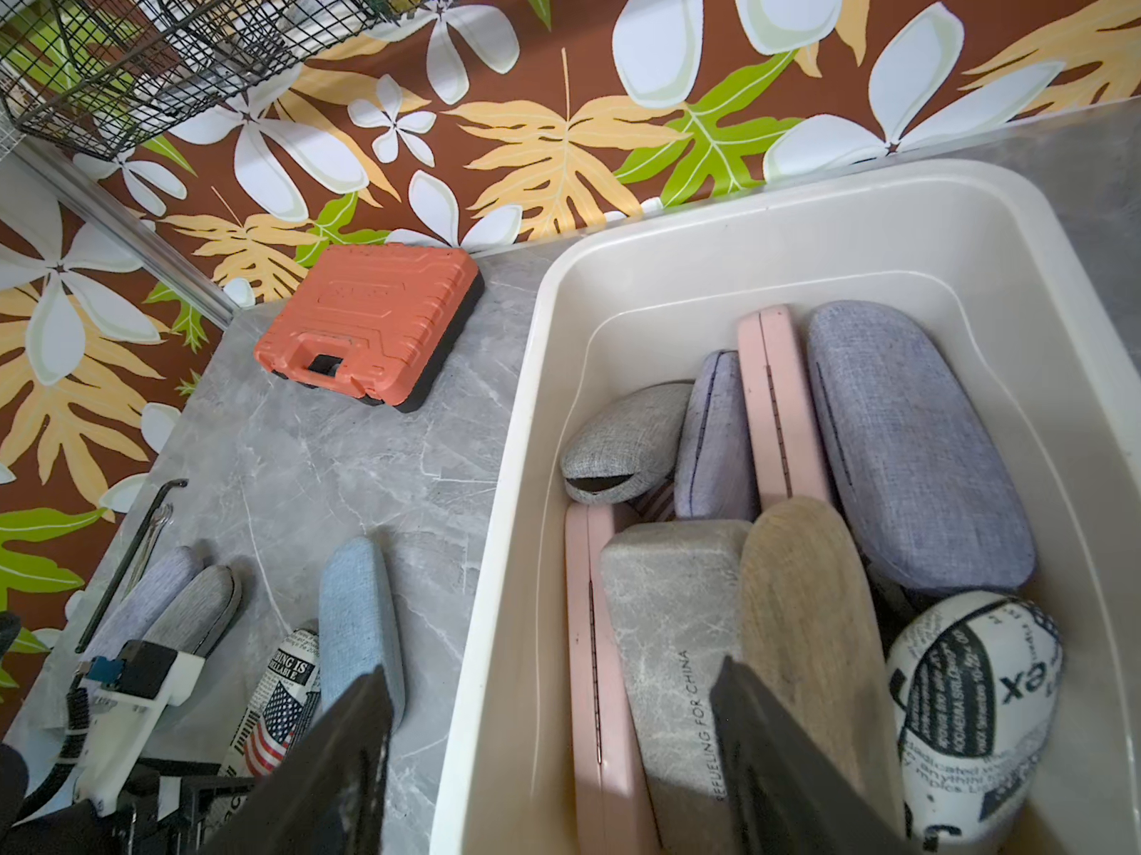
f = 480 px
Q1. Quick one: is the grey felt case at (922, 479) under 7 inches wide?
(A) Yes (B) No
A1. (A) Yes

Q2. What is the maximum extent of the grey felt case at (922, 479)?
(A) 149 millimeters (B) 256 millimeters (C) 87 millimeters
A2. (A) 149 millimeters

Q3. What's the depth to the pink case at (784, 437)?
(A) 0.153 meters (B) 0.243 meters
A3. (B) 0.243 meters

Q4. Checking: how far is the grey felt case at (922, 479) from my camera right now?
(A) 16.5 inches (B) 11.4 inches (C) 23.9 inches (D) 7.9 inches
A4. (D) 7.9 inches

